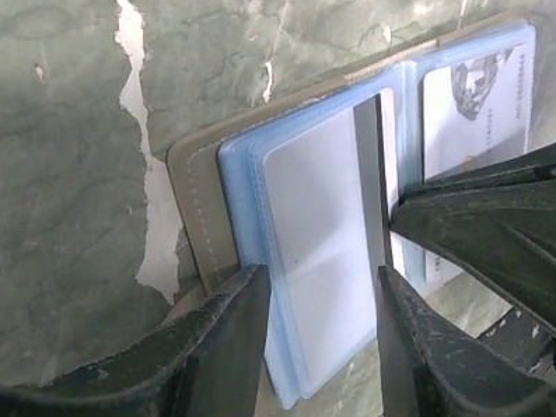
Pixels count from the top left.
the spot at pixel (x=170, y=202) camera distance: 139 millimeters
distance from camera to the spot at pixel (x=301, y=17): 147 millimeters
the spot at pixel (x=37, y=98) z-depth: 112 millimeters
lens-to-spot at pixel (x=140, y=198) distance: 133 millimeters
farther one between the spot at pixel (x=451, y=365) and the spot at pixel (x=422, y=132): The spot at pixel (x=422, y=132)
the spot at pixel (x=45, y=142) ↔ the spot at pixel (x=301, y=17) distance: 72 millimeters
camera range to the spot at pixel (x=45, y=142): 116 millimeters
